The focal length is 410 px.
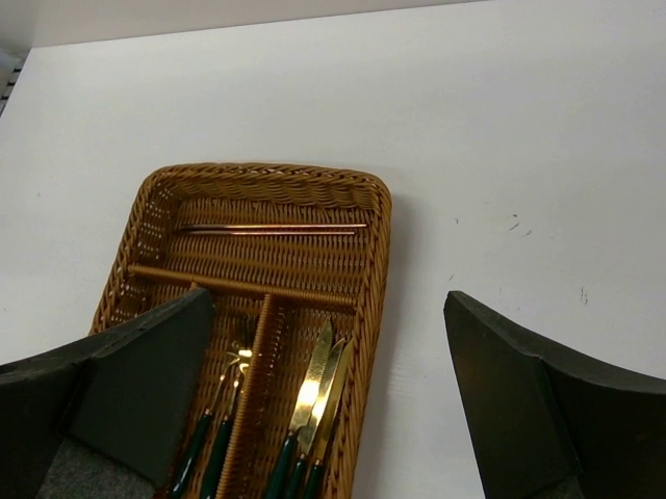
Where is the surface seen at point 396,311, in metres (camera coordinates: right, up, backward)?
(0.054, -0.064, -0.403)

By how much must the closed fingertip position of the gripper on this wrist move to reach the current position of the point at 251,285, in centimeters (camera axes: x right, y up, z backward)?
(-8.0, -1.8, -23.6)

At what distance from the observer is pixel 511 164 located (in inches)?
16.55

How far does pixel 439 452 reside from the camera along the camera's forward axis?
0.35m

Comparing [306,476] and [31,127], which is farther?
[31,127]

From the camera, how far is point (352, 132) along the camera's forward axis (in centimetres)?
48.3

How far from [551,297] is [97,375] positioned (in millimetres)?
377

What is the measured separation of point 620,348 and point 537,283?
0.275 ft

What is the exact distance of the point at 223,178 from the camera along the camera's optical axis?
0.45m

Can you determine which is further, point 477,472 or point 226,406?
point 226,406

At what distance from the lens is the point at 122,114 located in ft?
1.96

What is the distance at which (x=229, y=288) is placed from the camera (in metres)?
0.40

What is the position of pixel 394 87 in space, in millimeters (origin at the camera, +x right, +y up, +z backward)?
(63, 190, -488)

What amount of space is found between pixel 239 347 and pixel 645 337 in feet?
1.22

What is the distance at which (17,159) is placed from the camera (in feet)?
2.06

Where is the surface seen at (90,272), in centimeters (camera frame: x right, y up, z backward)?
(-32.3, -3.4, -51.8)

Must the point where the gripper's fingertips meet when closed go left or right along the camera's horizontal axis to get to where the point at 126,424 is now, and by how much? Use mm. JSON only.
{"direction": "left", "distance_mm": 43}

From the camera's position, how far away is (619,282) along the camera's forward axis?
36.0cm

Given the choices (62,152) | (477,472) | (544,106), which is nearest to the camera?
(477,472)

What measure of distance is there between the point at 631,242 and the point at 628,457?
38.4cm

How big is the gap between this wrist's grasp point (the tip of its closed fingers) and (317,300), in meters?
0.22

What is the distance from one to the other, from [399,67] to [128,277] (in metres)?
0.40

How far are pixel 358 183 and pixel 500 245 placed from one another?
15.1 cm

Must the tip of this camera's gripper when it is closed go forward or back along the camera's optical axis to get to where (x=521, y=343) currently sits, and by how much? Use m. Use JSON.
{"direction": "back", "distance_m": 0.057}

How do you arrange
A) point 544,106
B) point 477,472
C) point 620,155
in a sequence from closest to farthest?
point 477,472, point 620,155, point 544,106

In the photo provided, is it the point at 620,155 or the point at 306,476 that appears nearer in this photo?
the point at 306,476

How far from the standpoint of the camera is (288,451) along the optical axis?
37.1cm
